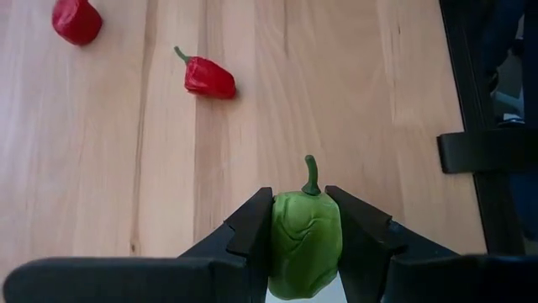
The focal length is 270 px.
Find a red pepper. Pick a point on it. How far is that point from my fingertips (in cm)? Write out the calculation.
Where the fingertips would meet: at (296, 202), depth ≈ 11.0 cm
Red pepper: at (210, 82), depth ≈ 18.9 cm
Ahead = object depth − fingertip depth = 18.9 − 11.0 = 7.9 cm
Right of the fingertips ≈ -5.2 cm
Down from the fingertips ≈ -6.9 cm
Distance = √(ahead² + right² + down²) = √(7.9² + (-5.2)² + (-6.9)²) = 11.7 cm
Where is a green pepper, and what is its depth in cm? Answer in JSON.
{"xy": [305, 227], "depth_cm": 8.1}
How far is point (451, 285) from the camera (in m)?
0.039
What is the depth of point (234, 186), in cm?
19.2
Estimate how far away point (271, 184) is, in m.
0.189
